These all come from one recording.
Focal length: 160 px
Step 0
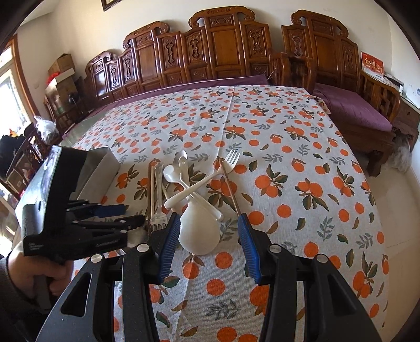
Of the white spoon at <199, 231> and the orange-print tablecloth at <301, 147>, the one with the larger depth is the orange-print tablecloth.
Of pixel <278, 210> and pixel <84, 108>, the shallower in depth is pixel <278, 210>.
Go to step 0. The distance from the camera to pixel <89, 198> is 9.5 inches.
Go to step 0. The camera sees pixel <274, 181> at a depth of 9.4 inches.
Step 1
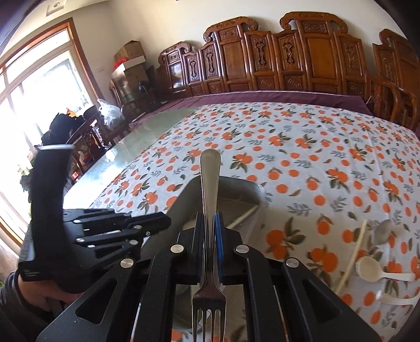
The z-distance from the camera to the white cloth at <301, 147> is 12.4 inches.
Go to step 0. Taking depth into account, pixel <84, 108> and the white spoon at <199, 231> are 87.2 inches apart.
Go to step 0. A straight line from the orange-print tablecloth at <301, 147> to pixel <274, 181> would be 4.4 inches long.
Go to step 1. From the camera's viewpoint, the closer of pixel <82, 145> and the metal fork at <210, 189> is the metal fork at <210, 189>.
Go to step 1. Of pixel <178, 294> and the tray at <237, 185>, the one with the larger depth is the tray at <237, 185>.
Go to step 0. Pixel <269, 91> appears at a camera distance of 19.7 inches.
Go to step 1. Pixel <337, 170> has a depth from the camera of 9.4 inches.
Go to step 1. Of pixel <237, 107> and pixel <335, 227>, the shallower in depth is pixel <335, 227>.
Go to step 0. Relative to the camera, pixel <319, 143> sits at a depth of 11.0 inches.
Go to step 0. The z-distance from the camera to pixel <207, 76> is 43.7 inches.
